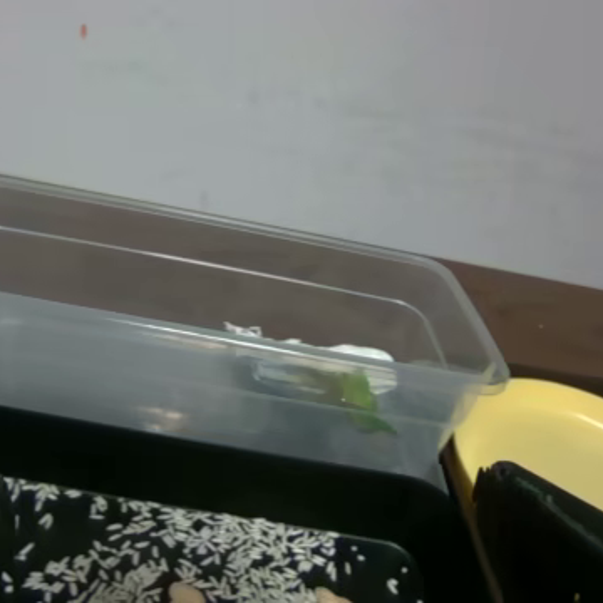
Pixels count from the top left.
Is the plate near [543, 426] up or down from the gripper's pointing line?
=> down
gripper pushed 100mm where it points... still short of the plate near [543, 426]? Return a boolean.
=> true
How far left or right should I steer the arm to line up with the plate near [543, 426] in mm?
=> right 213mm
